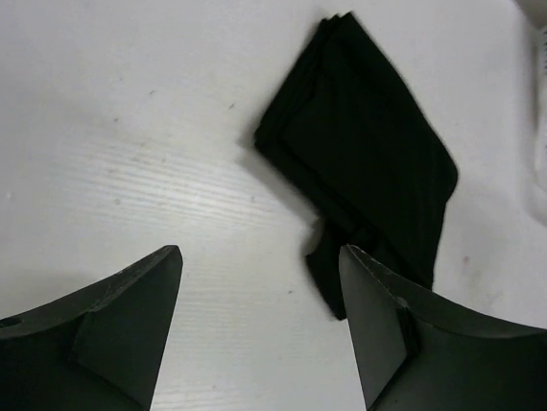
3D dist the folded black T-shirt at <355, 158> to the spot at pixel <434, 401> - 0.249 m
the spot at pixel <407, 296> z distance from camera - 0.090 m
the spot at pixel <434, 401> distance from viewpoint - 0.065 m
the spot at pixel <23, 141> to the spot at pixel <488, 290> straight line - 0.502 m
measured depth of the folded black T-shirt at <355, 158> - 0.301 m
